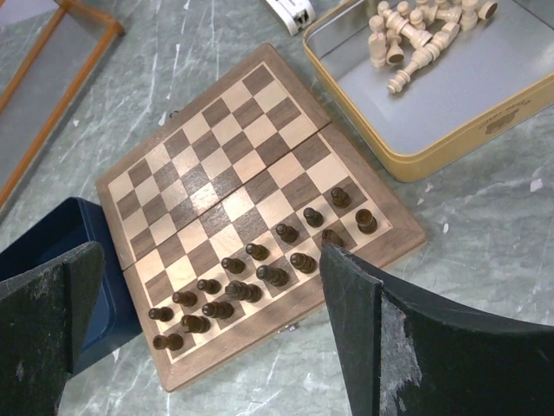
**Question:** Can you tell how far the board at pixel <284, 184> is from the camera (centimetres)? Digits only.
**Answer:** 38.1

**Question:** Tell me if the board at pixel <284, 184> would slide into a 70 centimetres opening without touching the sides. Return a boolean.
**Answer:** true

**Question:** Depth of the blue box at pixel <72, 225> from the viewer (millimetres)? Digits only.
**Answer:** 521

